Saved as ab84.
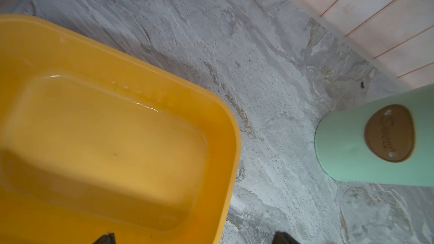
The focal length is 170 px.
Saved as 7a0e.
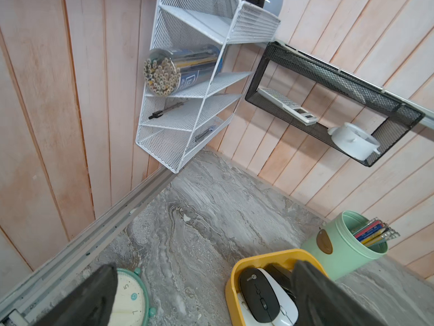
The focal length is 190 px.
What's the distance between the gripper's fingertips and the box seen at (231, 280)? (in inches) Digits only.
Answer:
12.8
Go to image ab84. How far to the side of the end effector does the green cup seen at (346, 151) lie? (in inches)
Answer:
right by 7.4
